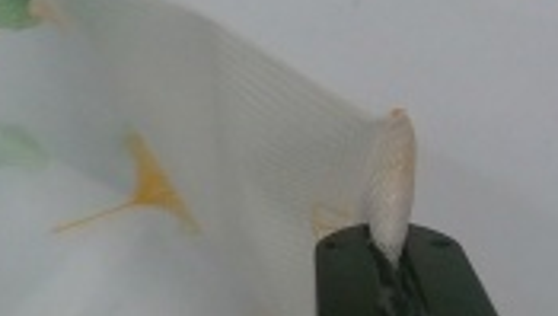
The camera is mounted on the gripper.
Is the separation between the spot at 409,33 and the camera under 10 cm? no
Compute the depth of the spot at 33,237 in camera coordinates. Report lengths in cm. 24.9 cm
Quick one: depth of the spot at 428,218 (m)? 0.228 m
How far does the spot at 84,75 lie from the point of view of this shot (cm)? 30.9 cm
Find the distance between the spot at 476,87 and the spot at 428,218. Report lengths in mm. 67 mm
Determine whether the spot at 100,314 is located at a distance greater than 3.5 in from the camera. yes
